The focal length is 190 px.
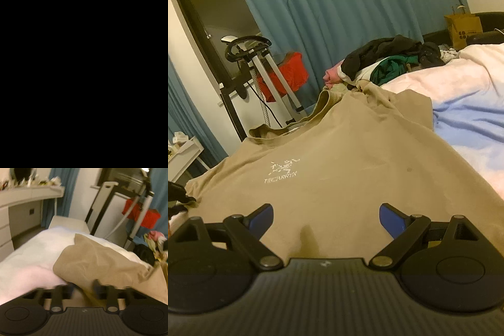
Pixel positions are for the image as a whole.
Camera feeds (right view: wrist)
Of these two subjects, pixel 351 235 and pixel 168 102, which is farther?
pixel 168 102

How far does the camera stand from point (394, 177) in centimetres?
21.5

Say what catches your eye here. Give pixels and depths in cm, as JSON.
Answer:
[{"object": "exercise machine", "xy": [261, 67], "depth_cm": 79.1}, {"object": "tan T-shirt", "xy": [349, 165], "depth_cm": 25.9}]

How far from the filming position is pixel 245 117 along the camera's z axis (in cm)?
148.8

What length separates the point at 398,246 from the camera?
6.7 centimetres

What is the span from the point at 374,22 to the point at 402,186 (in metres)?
1.382

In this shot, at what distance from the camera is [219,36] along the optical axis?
3.878ft

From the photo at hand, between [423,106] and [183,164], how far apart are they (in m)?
1.589

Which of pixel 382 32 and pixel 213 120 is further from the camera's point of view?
pixel 213 120

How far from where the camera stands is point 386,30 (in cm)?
110.0

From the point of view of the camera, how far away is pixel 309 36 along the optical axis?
1.131m

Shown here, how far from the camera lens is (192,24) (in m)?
1.024

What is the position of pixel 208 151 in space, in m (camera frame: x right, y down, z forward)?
(-1.189, -0.143, 1.510)

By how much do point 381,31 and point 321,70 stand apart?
542mm

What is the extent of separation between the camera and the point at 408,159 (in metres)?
0.223

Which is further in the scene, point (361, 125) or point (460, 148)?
point (361, 125)

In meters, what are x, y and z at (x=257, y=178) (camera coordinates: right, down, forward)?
(-0.139, 0.019, 0.325)

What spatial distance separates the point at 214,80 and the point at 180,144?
649 mm
